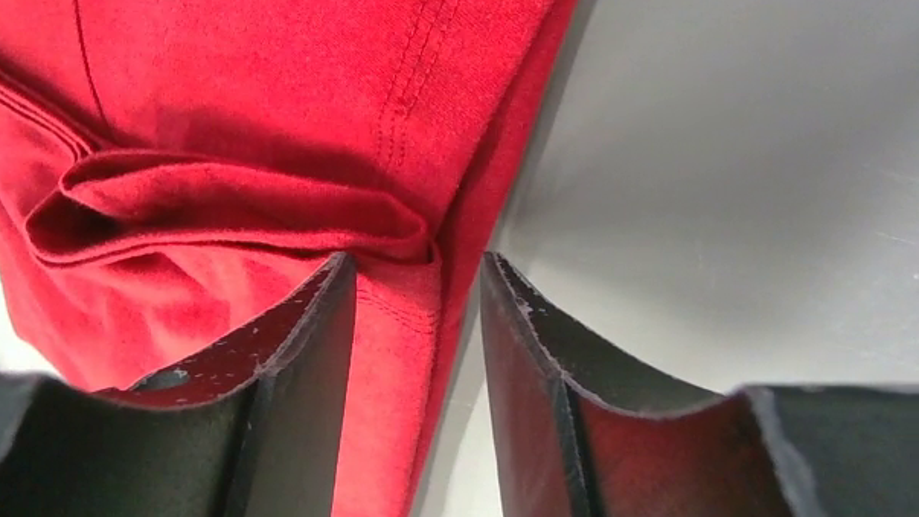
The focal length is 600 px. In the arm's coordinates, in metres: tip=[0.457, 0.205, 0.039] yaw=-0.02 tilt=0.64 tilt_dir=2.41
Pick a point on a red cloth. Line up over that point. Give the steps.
Red cloth: at (250, 44)
Where the gripper would land: (416, 264)
Offset right in the picture ~ -0.052 m
Offset up in the picture ~ 0.047 m
Picture right, in the arm's axes = (cos(yaw), sin(yaw)) = (cos(-0.02), sin(-0.02)) = (1.000, -0.020)
Picture up, in the arm's axes = (-sin(yaw), cos(yaw)) = (0.020, 1.000)
Move = offset right * picture right + offset up * picture up = -0.052 * (1.000, -0.020) + 0.047 * (0.020, 1.000) = (-0.051, 0.048) m
Target = tip + move = (0.457, 0.205) + (-0.051, 0.048) = (0.406, 0.253) m
Length of the move = sqrt((-0.051)**2 + 0.048**2) = 0.070 m
Lined up before moving (within 0.02 m)? 0.070 >= 0.02, so no
